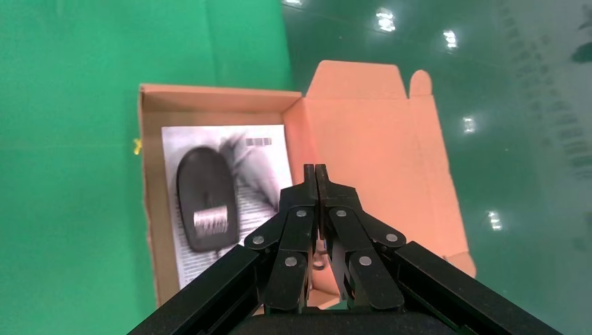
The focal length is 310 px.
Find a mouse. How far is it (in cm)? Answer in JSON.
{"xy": [206, 195], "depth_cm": 32.2}
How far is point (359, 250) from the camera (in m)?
0.09
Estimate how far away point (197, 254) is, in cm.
31.6
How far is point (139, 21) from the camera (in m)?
0.35
